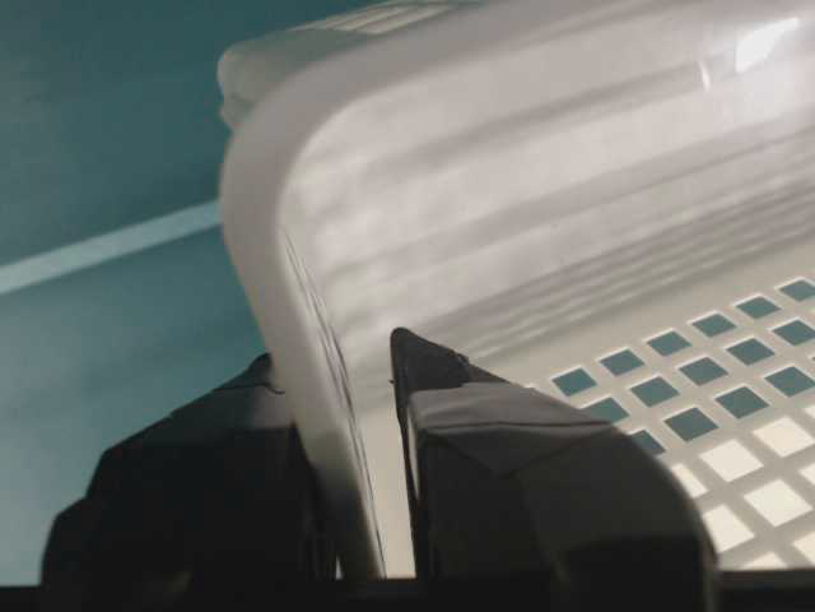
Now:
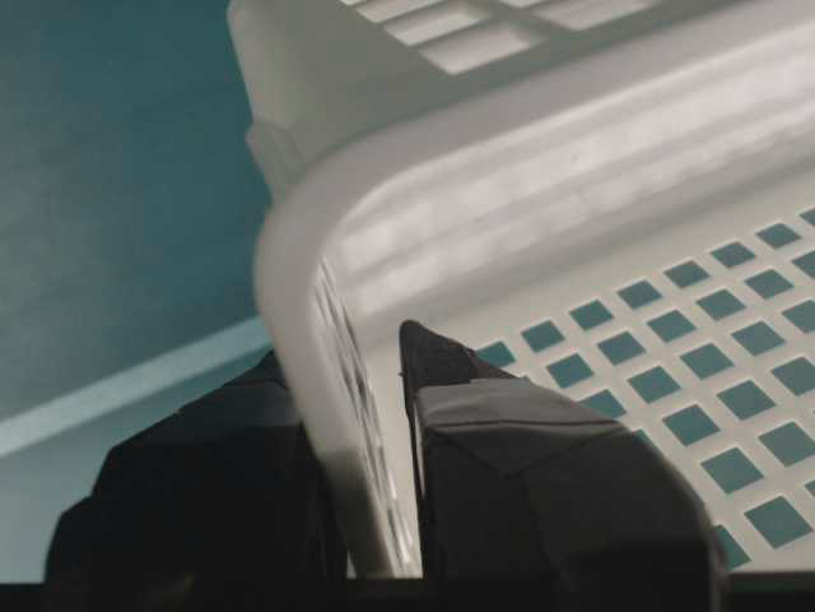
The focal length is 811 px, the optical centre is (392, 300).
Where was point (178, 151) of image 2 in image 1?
[75, 93]
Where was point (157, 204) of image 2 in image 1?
[57, 132]
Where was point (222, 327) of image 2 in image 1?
[103, 231]
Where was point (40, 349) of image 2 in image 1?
out of view
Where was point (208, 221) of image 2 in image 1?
[95, 148]
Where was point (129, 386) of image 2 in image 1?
[28, 274]
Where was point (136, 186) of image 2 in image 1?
[42, 118]
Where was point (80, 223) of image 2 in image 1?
out of view
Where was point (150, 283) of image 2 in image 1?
[49, 193]
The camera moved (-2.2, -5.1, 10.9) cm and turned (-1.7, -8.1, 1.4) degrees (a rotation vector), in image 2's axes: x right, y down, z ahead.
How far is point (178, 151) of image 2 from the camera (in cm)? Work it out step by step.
Match in image 1: (75, 93)
Lens distortion: small
Corrected for the turn = (75, 93) rotated by (1.7, 8.1, -1.4) degrees = (194, 83)
Disparity in y = 83 - 151 = -68 px
Pixels from centre = 83 - 300 = -217 px
Depth = (focal length · move down - pixels from centre · move ahead) / disparity = (811 · (-5.1) - (-217) · 10.9) / (-68) = (-4136.1 - (-2365.3)) / (-68) = -1770.8 / (-68) = 26.0 cm
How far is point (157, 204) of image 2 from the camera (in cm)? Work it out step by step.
Match in image 1: (57, 132)
Lens distortion: small
Corrected for the turn = (57, 132) rotated by (1.7, 8.1, -1.4) degrees = (179, 122)
Disparity in y = 122 - 204 = -82 px
Pixels from centre = 122 - 300 = -178 px
Depth = (focal length · move down - pixels from centre · move ahead) / disparity = (811 · (-5.1) - (-178) · 10.9) / (-82) = (-4136.1 - (-1940.2)) / (-82) = -2195.9 / (-82) = 26.8 cm
